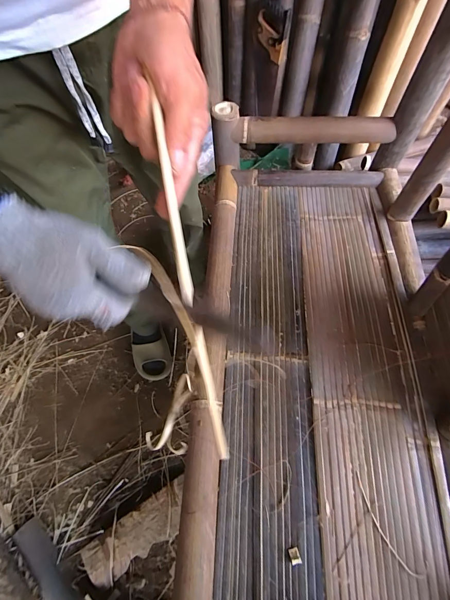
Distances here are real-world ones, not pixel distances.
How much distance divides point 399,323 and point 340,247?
225 mm

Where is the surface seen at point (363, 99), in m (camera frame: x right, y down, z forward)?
(0.471, -0.685, 1.042)

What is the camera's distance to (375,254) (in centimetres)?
73.3

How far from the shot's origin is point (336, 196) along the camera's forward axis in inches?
32.58

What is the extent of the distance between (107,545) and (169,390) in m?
0.385

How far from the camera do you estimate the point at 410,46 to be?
931mm

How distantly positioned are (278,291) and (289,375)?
191 mm

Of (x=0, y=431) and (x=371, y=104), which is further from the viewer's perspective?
(x=371, y=104)

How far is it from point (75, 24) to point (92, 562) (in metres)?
0.992

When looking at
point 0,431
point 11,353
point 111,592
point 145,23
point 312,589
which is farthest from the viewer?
point 11,353

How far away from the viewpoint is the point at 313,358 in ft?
2.056

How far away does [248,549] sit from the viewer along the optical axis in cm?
50.8

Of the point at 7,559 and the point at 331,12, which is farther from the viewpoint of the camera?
the point at 331,12

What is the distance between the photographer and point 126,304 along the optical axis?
30.5cm

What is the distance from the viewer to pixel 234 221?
807 millimetres

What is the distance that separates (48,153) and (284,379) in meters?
0.566

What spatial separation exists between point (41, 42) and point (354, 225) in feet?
2.306

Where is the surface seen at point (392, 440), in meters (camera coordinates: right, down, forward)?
(0.305, 0.256, 0.557)

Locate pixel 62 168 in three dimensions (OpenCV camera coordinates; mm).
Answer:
(-264, -214, 498)

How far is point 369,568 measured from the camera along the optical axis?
1.597ft

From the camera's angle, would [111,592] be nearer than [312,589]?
No

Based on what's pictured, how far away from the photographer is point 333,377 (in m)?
0.609

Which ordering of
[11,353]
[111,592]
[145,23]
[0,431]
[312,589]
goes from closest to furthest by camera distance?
[145,23]
[312,589]
[111,592]
[0,431]
[11,353]
